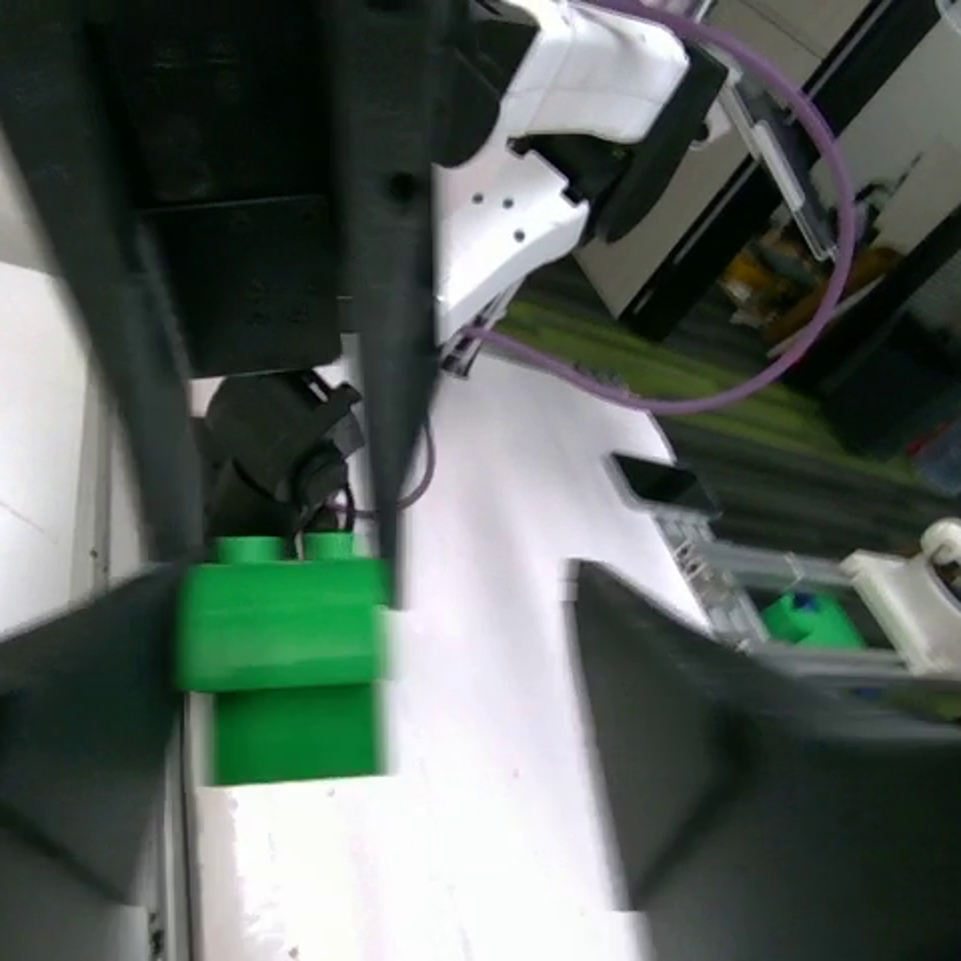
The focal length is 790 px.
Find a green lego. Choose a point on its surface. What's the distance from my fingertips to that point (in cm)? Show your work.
Where the fingertips would meet: pixel (380, 575), depth: about 14.9 cm
Green lego: pixel (281, 635), depth: about 12.7 cm
Forward = object depth - fingertip depth = 12.7 - 14.9 = -2.2 cm
Right of the fingertips: about -1.5 cm
Down from the fingertips: about 0.7 cm
Straight-line distance = sqrt(forward^2 + right^2 + down^2) = sqrt((-2.2)^2 + (-1.5)^2 + 0.7^2) = 2.8 cm
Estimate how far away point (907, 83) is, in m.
3.514
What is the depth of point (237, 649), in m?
0.125
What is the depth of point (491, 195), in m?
0.471
